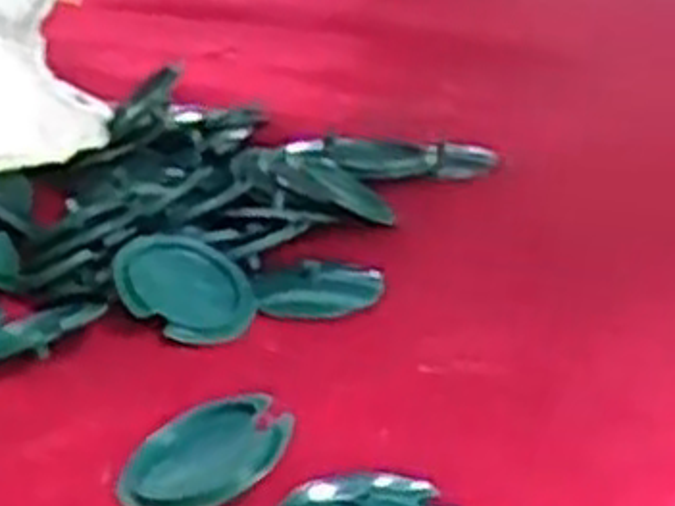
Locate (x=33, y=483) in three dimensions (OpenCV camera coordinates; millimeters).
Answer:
(-130, 99, 597)

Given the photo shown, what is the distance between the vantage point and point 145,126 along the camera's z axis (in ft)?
3.157

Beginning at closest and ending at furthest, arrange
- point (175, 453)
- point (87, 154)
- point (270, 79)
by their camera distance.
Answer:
1. point (175, 453)
2. point (87, 154)
3. point (270, 79)

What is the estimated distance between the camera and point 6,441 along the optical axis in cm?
62.4

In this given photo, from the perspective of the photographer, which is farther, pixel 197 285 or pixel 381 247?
pixel 381 247

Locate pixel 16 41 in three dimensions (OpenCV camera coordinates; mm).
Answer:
(-209, -138, 904)

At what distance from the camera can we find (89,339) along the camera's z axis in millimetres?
704

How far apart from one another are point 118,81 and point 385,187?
1.595 feet

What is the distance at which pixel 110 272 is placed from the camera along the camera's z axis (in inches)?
28.71

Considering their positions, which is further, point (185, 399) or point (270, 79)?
point (270, 79)

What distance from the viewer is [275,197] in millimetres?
858

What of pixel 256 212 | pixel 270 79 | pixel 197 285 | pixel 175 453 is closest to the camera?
pixel 175 453

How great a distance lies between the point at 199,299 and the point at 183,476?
17.1 centimetres

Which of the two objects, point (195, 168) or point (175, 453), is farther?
point (195, 168)

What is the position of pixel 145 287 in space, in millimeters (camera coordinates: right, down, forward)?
(-99, 18, 716)

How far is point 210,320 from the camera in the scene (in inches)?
28.14

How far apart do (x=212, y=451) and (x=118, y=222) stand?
0.817 ft

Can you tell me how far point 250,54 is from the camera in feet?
4.210

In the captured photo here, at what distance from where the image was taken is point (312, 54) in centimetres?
131.9

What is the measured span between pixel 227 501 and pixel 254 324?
7.05 inches

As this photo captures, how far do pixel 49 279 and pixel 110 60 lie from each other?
1.997ft

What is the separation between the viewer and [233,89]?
127.0 cm

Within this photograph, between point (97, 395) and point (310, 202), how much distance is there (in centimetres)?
23.7
